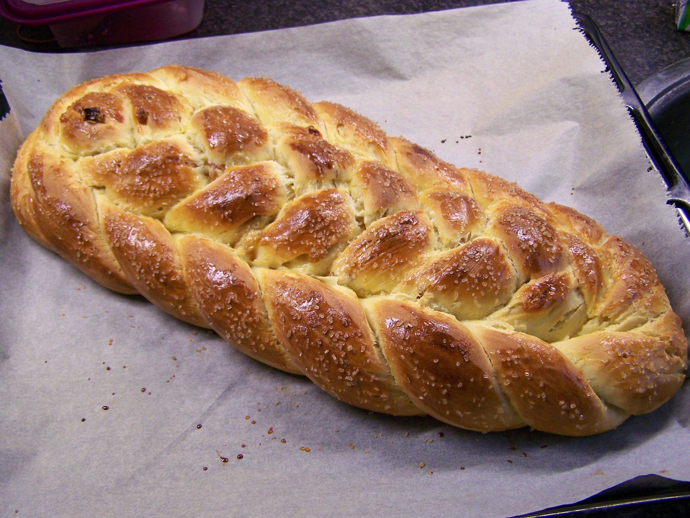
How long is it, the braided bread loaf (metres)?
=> 0.360 m.
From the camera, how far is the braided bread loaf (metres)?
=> 0.335 m.
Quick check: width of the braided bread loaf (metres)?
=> 0.131 m.
